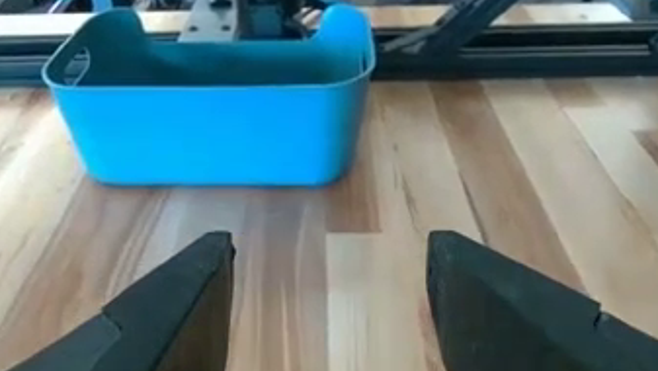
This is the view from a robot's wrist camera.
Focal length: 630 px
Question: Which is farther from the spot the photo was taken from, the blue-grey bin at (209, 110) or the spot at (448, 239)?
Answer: The blue-grey bin at (209, 110)

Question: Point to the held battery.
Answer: Not in the image

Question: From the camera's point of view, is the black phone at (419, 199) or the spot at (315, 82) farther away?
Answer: Can't see any black phone

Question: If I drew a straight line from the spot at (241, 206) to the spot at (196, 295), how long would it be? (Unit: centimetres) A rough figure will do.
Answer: 32 cm

